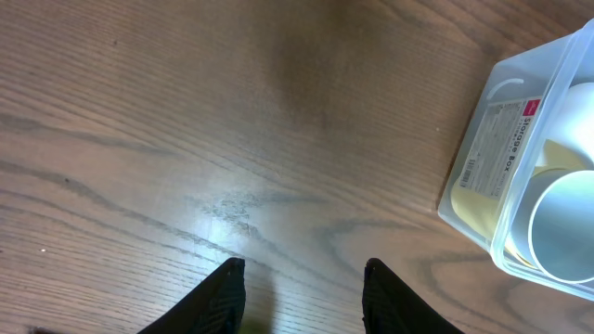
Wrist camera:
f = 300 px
Aiming the tool tip at the red-printed label at (533, 103) without moving forward requires 6.3 inches right and 0.9 inches up.
Measured left/right from the fingertips, the container at (506, 147) sits 5.8 inches right.
The distance separating the white cup at (553, 222) from the fingertips is 8.4 inches.
Only counting the approach direction, the container at (506, 147) is forward of the fingertip plane by 5.0 inches.
The along-axis distance from the fingertips to the red-printed label at (533, 103) works out to 5.2 inches.
